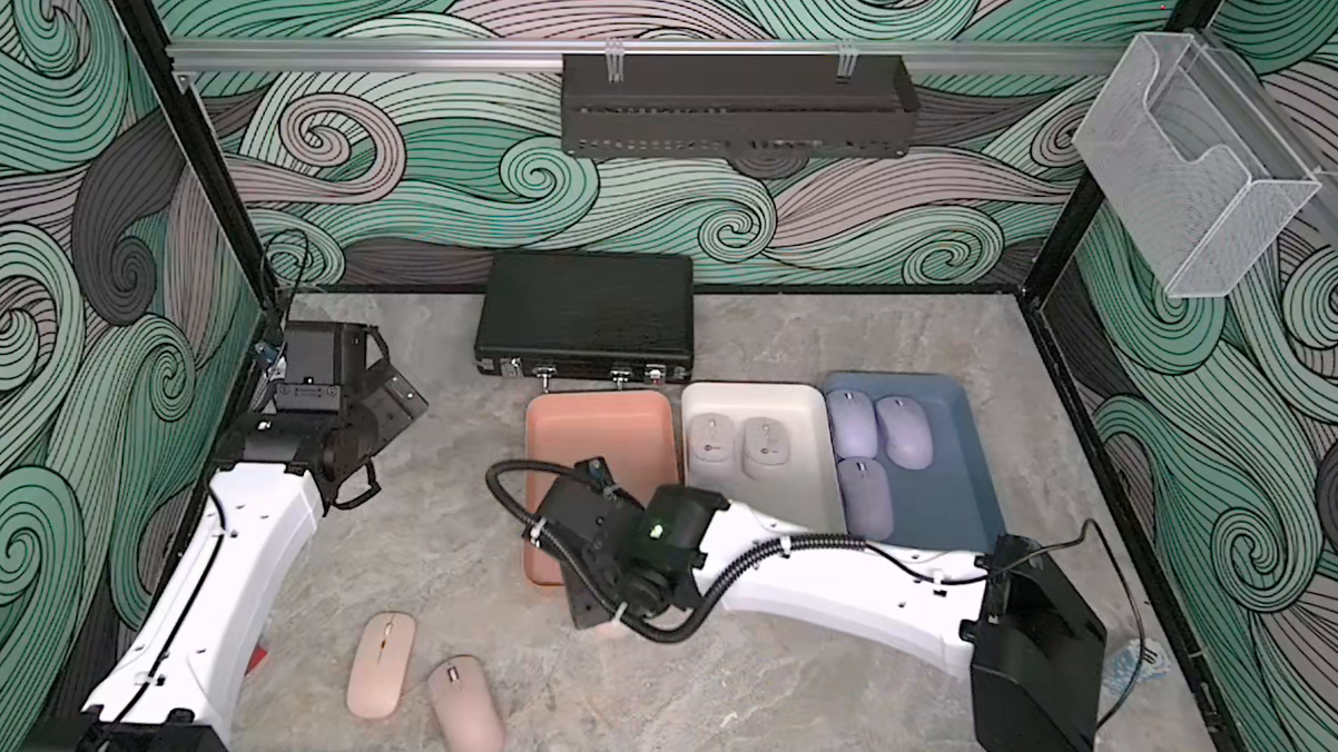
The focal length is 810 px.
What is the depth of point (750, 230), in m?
1.216
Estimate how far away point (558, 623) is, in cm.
90.6
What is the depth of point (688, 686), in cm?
86.0
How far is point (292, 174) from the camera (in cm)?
113.3
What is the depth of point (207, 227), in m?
1.117
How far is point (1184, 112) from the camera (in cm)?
94.9
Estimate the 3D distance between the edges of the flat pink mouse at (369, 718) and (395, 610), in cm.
10.9
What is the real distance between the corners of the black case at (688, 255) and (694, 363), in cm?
21.2
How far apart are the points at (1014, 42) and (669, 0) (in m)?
0.422
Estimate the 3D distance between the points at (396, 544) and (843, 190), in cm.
77.4
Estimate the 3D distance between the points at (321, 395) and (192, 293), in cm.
57.9
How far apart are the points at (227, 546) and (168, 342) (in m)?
0.634
